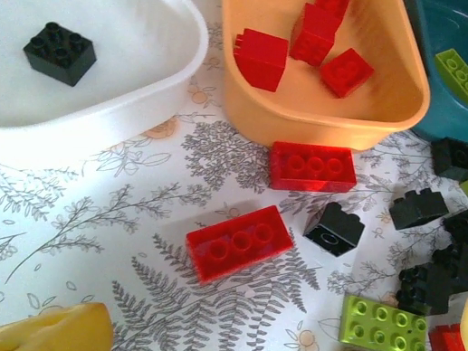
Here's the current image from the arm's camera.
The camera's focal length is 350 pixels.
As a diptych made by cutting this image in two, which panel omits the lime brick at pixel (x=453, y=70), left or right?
Left.
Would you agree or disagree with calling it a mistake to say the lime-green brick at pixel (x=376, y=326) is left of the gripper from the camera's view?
Agree.
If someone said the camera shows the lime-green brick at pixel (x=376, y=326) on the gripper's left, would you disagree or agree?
Disagree.
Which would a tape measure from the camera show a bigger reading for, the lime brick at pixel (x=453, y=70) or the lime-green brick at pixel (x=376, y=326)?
The lime brick.
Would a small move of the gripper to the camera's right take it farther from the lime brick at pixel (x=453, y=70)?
No.
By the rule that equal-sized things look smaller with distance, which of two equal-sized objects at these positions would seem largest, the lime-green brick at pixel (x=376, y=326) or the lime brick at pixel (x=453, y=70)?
The lime-green brick.
